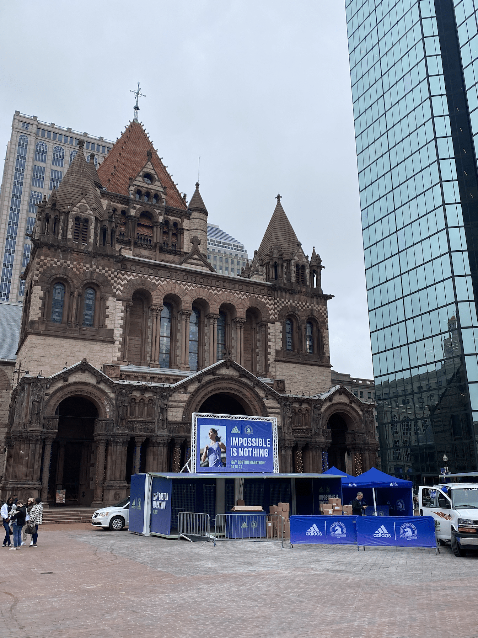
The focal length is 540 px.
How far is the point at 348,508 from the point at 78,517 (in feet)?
47.9

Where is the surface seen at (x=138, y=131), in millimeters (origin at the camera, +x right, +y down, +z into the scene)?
(-10302, -19275, 55836)

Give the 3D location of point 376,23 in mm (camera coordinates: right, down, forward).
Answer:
(15791, -33884, 62193)

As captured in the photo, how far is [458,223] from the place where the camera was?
48.9 metres

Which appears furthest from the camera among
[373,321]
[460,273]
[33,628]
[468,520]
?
[373,321]

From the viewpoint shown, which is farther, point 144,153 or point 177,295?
point 144,153

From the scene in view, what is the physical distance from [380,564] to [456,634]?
24.9 ft

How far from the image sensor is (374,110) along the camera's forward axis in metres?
61.0

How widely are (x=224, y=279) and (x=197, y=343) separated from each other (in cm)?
530

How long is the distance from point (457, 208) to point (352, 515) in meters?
38.2

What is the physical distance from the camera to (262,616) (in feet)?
28.2

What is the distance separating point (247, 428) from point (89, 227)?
19.0 m

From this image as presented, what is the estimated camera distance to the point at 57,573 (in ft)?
43.1

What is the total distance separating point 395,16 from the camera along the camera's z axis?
59153 millimetres

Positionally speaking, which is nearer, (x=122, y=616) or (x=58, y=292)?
(x=122, y=616)

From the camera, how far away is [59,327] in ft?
112

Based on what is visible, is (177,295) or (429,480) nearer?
(177,295)

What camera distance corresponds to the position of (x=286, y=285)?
141 feet

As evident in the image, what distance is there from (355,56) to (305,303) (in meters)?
39.1

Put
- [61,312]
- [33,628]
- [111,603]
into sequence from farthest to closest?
1. [61,312]
2. [111,603]
3. [33,628]

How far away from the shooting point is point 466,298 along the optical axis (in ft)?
154

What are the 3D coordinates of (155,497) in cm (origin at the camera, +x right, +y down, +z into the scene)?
(-353, 755, 2256)

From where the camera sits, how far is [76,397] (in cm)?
3475
